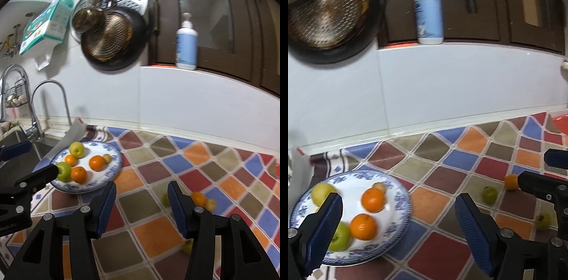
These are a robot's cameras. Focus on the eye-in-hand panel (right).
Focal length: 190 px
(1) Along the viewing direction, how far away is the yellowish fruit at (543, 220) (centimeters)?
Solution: The camera is 22.8 centimeters from the yellowish fruit at (543, 220).
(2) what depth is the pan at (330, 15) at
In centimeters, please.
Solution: Approximately 25.1 centimeters.
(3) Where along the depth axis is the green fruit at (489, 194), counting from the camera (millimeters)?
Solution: Estimated at 293 millimeters.
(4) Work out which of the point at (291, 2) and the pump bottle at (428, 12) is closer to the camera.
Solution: The point at (291, 2) is nearer the lens.
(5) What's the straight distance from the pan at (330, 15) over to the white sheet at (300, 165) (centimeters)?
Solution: About 30.6 centimeters, straight-line.
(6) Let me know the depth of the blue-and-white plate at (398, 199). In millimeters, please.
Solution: It's 304 millimeters away.
